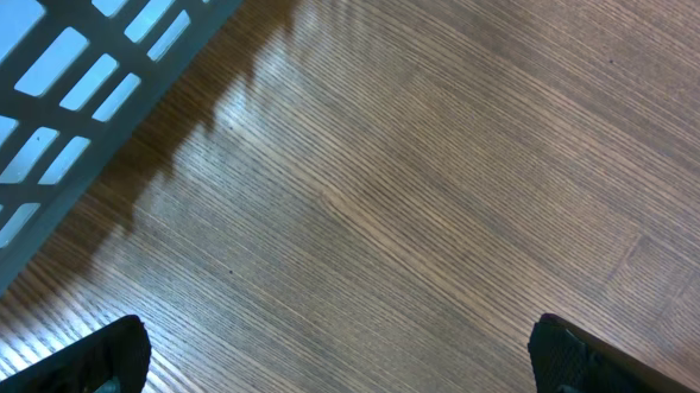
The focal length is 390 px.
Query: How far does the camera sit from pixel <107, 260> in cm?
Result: 21.6
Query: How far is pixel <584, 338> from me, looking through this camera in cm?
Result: 7.8
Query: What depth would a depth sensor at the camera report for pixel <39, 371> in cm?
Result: 6.4
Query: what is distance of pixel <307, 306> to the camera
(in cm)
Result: 21.7
